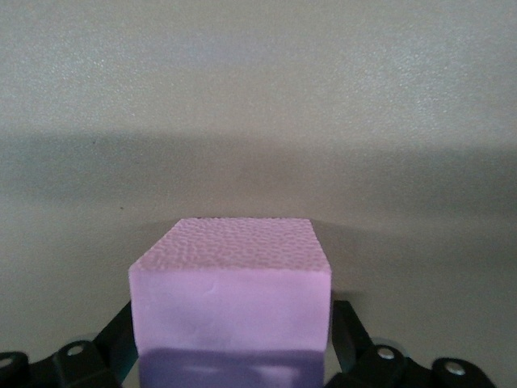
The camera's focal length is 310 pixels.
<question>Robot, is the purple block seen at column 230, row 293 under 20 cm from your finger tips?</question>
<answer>Yes</answer>
